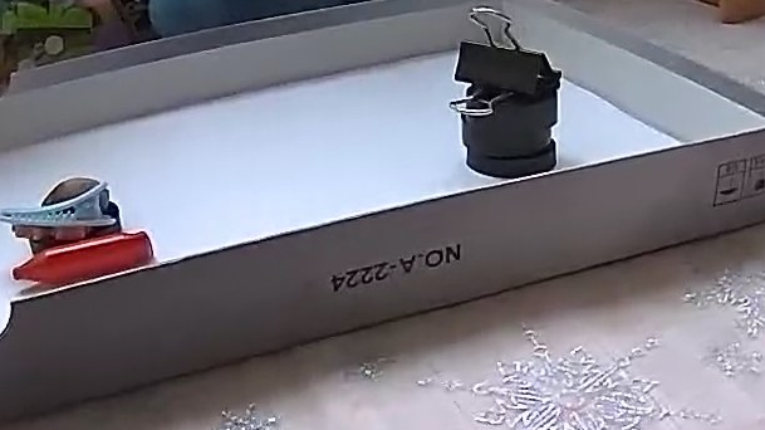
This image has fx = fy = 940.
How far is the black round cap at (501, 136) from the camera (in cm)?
34.1
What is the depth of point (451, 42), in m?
0.47
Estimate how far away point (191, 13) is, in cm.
44.1
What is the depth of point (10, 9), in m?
0.42
